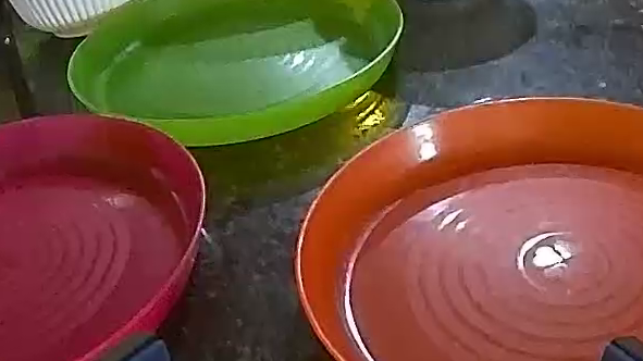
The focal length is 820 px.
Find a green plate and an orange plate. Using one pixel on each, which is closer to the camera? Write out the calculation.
Green plate: at (240, 55), depth ≈ 48.2 cm
Orange plate: at (477, 257), depth ≈ 32.4 cm
Depths: 32.4 < 48.2
Closer: orange plate
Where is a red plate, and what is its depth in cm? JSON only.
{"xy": [35, 241], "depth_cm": 35.0}
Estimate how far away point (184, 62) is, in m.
0.478
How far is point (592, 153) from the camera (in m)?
0.368
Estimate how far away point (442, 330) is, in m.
0.294
